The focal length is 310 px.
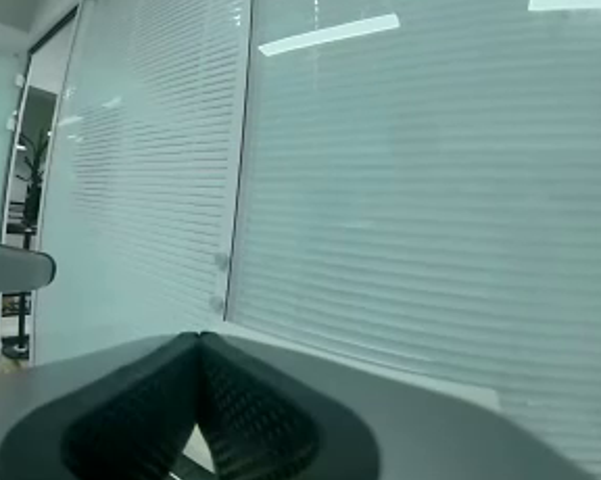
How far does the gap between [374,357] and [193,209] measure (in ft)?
1.569

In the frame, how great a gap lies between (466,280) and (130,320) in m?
0.781

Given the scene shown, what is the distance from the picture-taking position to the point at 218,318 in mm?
651

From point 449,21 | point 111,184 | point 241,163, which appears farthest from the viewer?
point 111,184

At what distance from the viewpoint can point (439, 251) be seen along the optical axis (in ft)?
1.615

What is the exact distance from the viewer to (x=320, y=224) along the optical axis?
572 millimetres

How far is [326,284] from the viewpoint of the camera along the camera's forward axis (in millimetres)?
567

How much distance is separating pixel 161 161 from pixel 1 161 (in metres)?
1.642

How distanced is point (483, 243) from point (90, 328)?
3.443ft

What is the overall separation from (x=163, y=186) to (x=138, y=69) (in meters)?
0.433

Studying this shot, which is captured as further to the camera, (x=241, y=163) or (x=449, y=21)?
(x=241, y=163)

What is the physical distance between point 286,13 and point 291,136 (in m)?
0.287

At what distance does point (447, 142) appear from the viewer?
0.481 m

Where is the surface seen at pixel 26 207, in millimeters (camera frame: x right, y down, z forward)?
(-1760, -155, 1534)

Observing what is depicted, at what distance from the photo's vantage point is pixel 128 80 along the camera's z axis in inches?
32.37

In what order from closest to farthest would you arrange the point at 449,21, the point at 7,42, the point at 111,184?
the point at 449,21 < the point at 111,184 < the point at 7,42

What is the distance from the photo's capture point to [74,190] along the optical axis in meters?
0.931

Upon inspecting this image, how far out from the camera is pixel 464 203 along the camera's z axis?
475 mm

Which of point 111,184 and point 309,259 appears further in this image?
point 111,184

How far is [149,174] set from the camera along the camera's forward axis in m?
0.763

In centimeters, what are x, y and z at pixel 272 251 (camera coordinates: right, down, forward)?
(-5.2, 2.2, 61.1)

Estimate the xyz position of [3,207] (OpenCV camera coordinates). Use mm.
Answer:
(-1847, -139, 1406)
